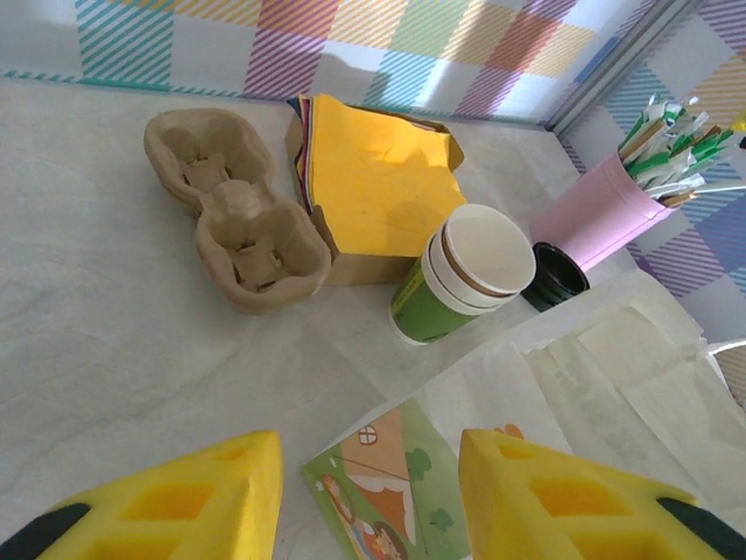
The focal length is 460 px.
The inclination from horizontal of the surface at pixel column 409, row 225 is 5 deg.
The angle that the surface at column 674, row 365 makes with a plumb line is 12 deg.
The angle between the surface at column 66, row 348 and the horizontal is 0 deg.
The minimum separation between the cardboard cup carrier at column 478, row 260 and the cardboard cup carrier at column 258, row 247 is 0.070 m.
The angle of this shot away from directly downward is 40 deg.
